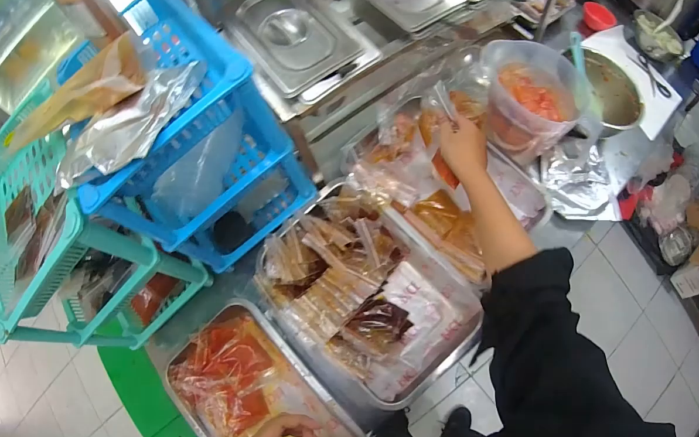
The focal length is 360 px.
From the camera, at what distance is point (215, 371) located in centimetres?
49.1

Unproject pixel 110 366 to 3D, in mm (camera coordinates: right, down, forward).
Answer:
(-620, 361, 717)

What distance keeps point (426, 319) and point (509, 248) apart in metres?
0.190

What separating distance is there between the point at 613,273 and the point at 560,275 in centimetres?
133.1

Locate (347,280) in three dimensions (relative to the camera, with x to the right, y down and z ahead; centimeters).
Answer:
(-0.3, 8.4, 48.9)

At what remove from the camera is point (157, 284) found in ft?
1.780

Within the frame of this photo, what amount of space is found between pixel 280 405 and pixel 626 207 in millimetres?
1495

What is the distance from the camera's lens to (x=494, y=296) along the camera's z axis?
1.143ft

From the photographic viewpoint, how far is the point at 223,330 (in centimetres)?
51.6

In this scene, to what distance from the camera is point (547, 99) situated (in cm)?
47.2

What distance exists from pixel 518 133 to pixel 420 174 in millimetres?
180

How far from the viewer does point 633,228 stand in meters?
1.223

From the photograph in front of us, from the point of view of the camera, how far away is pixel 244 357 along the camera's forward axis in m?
0.504

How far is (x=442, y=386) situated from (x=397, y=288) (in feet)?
2.901

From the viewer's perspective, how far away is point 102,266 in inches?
16.67

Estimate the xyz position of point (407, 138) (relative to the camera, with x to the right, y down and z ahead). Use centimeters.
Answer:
(9.5, -13.4, 58.5)

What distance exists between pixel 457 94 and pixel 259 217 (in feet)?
1.386

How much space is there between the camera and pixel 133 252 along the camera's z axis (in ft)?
1.174
